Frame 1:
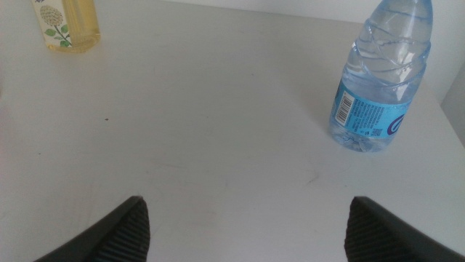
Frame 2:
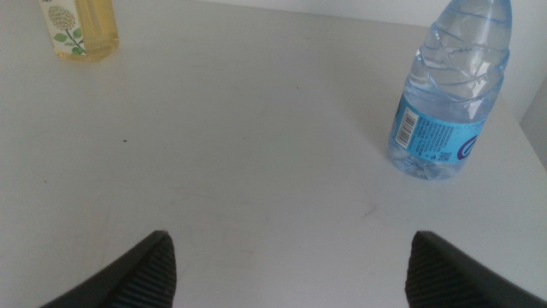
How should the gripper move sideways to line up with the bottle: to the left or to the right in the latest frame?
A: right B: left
A

